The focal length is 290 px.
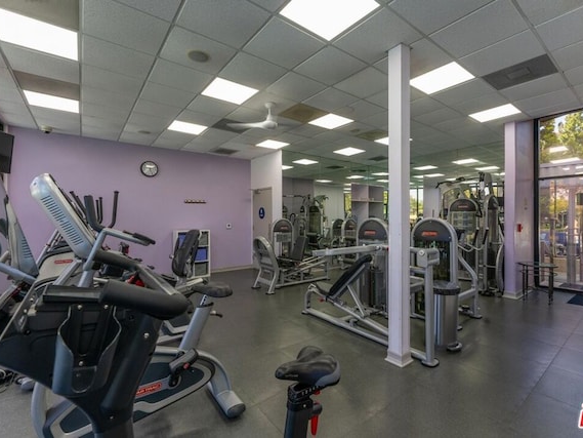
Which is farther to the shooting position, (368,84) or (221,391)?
(368,84)

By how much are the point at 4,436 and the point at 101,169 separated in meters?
5.34

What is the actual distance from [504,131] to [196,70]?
5.52m

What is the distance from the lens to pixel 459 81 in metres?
3.60

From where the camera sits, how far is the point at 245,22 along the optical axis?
2546mm

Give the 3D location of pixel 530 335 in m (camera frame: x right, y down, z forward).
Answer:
(2.83, 1.38, 3.30)

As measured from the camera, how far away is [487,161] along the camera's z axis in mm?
8266

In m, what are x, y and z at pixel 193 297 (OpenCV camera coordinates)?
(-1.68, 1.35, 4.95)

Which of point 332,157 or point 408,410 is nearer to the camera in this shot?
point 408,410

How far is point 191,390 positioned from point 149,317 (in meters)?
1.54

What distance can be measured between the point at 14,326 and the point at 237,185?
729cm

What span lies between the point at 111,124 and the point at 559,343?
726cm

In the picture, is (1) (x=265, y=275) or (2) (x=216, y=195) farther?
(2) (x=216, y=195)

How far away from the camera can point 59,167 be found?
5.77 meters

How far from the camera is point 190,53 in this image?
10.00ft

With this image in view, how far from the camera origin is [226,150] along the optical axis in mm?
7117

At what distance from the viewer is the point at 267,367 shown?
2737mm

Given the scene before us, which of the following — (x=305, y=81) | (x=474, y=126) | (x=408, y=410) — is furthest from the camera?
(x=474, y=126)

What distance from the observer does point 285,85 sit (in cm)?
375

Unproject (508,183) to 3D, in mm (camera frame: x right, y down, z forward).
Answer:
(3915, -645, 5031)

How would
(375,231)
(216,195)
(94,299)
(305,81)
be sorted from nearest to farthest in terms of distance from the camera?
(94,299) < (305,81) < (375,231) < (216,195)

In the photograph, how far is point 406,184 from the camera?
2.77 metres

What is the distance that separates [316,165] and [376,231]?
446 cm
